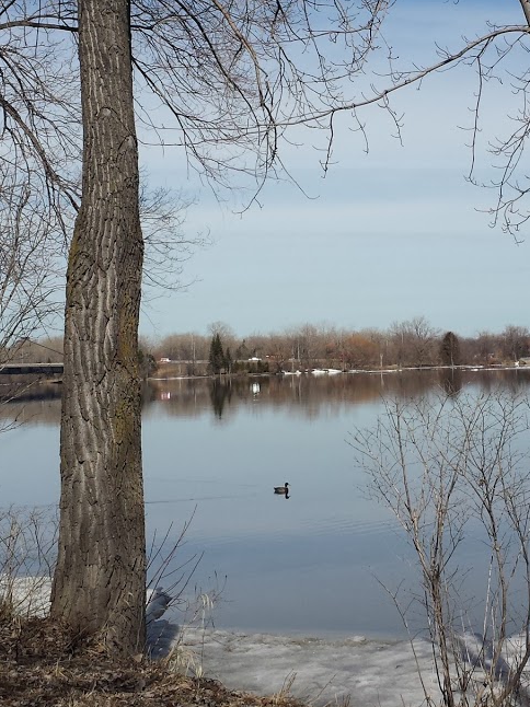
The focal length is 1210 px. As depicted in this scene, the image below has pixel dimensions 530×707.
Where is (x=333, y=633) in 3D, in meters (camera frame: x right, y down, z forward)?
(0.74, 2.96, 13.11)

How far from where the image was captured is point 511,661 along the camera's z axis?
1065 cm

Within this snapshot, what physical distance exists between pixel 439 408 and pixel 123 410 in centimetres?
213

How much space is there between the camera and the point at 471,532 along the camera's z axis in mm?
17305

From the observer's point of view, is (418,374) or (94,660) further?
(418,374)

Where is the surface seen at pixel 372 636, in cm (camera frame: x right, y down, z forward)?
(112, 290, 1267)

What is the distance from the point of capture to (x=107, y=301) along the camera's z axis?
765cm

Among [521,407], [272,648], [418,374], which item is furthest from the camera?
[418,374]

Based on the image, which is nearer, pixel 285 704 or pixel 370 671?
pixel 285 704

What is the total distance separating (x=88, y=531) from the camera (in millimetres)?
7529

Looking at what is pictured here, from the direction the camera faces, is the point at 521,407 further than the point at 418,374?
No

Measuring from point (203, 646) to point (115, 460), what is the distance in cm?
418

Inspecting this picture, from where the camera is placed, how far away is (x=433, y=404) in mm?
9213

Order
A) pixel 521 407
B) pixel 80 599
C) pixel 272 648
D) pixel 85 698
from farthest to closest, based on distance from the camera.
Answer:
pixel 272 648 → pixel 521 407 → pixel 80 599 → pixel 85 698

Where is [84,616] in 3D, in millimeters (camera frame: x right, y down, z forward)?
(-1070, 1569, 7514)

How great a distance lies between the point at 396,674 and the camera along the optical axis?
32.8 feet

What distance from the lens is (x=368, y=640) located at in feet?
39.6

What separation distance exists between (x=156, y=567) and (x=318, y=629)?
433 cm

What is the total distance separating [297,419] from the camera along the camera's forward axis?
45614 mm

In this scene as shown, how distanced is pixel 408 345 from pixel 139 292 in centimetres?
5689

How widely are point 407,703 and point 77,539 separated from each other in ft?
9.70

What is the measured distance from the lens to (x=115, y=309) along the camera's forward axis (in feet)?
25.1

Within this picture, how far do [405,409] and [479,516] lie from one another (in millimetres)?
1156
